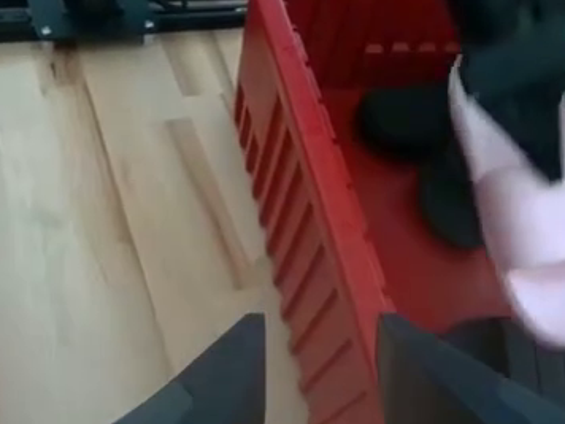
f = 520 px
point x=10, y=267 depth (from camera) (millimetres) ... 414
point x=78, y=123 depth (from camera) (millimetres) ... 509
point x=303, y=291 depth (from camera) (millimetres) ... 378
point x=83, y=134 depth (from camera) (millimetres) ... 503
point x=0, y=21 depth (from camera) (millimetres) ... 530
